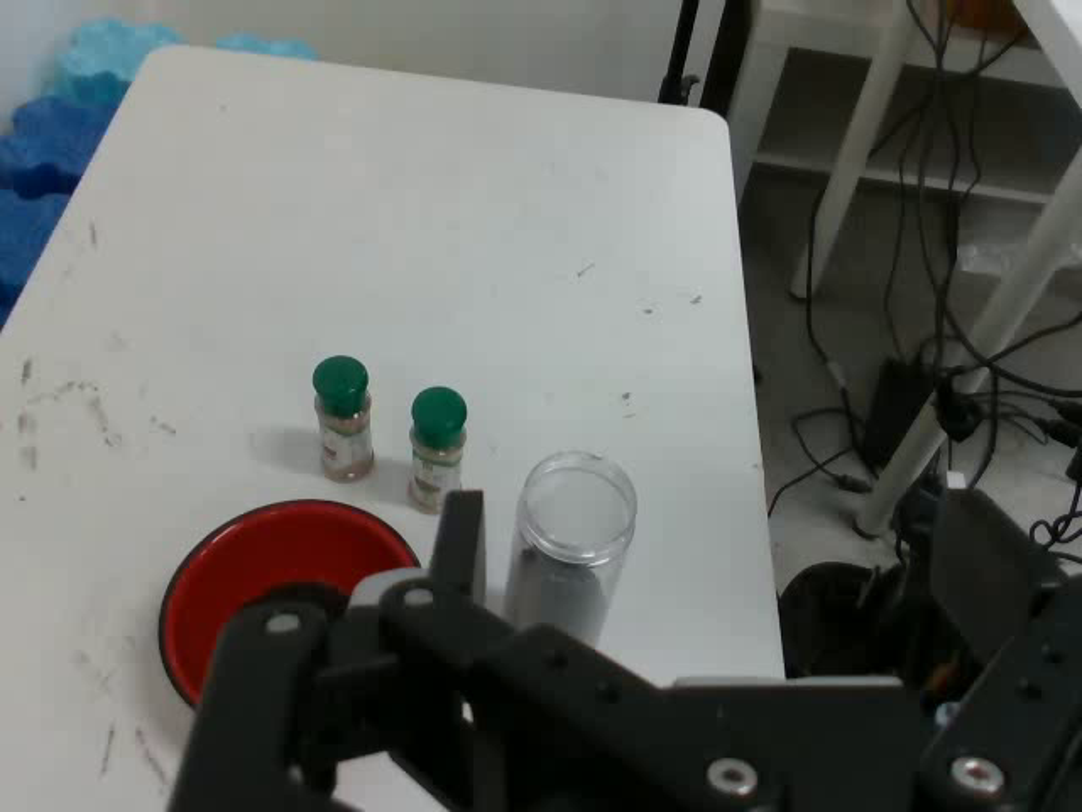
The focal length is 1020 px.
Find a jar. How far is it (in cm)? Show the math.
Location: (340, 379)
Edge pixels: (318, 420), (368, 416)
Apparent size = sqrt((368 - 318)**2 + (420 - 416)**2) = 50 px
True size ~ 3.4 cm
Depth = focal length * true size / apparent size = 1020 * 3.4 / 50 = 69.4 cm
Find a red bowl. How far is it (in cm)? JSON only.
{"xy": [306, 548], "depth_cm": 67.3}
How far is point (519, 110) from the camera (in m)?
1.040
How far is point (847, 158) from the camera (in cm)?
149.7
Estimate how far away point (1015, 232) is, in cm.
182.3
